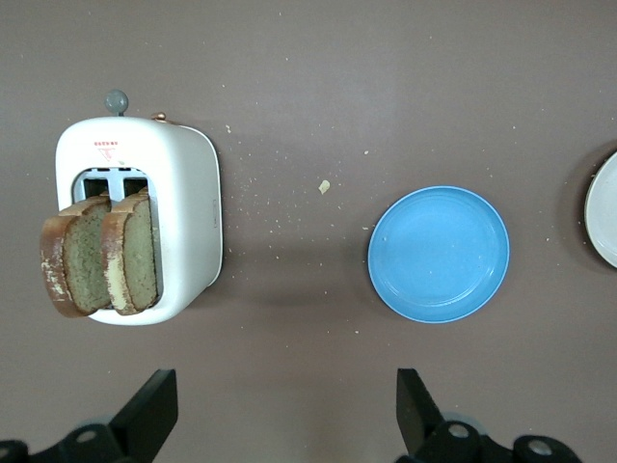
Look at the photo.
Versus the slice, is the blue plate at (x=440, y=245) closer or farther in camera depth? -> farther
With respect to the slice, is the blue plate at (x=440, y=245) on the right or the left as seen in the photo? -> right
